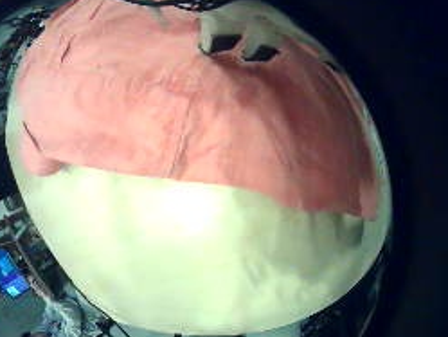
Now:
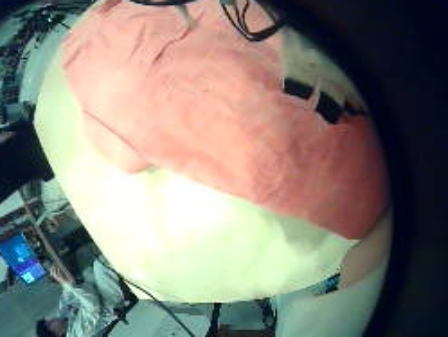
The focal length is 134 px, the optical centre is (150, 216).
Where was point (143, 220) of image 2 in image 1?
[85, 250]
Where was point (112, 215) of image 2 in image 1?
[63, 240]
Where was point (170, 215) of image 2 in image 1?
[104, 248]
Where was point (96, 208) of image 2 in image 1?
[51, 231]
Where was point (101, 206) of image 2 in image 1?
[54, 230]
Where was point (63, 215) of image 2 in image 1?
hidden
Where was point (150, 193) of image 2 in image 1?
[84, 224]
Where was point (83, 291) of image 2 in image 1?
[63, 305]
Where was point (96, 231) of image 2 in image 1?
[56, 253]
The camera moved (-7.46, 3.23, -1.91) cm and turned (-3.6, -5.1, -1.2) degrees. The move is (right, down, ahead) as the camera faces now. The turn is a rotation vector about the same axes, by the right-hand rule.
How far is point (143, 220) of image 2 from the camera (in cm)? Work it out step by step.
Same point in image 1: (85, 250)
Lens distortion: too large to triangulate
Depth by eye ≈ 23.1 cm
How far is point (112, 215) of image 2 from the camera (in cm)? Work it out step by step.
Same point in image 1: (63, 240)
Lens distortion: too large to triangulate
Depth by eye ≈ 27.4 cm
